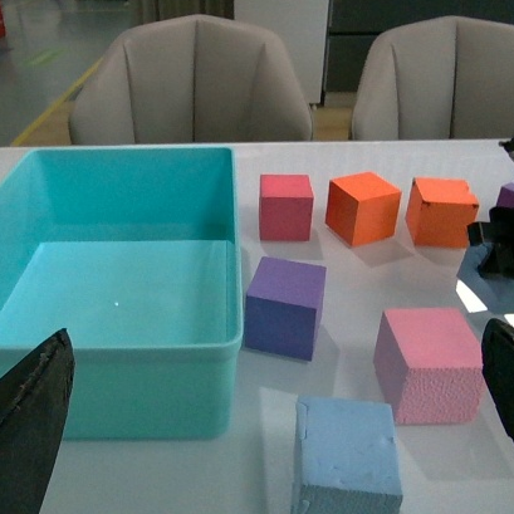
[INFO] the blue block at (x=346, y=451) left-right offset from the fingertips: right 6 cm
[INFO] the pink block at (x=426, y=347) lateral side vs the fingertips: right
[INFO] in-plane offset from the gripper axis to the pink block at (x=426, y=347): right 14 cm; down 19 cm
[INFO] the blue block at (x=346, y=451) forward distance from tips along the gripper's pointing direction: 10 cm
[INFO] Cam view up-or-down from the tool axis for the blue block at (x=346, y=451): down
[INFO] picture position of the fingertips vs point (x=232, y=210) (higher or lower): lower
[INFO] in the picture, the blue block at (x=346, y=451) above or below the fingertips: below
